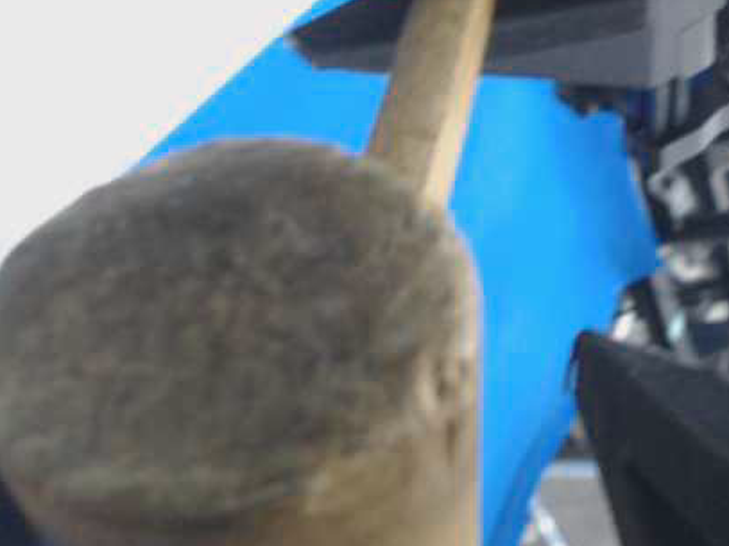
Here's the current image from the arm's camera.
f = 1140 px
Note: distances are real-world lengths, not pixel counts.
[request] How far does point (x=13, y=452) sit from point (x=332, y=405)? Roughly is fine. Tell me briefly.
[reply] Just about 2 cm.
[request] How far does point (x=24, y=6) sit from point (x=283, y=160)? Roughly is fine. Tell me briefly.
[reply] Just about 28 cm.
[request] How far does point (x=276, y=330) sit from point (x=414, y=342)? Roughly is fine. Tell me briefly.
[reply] Just about 1 cm.
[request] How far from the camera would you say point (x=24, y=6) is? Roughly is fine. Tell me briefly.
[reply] Approximately 35 cm.
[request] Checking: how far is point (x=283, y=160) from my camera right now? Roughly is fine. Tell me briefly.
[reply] 10 cm from the camera.
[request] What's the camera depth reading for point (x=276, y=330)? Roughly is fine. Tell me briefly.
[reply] Approximately 9 cm.
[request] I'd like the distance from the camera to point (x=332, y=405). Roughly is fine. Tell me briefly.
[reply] I'd estimate 8 cm.
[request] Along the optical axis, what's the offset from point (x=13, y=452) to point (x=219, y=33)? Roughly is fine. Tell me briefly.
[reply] Roughly 35 cm farther from the camera.
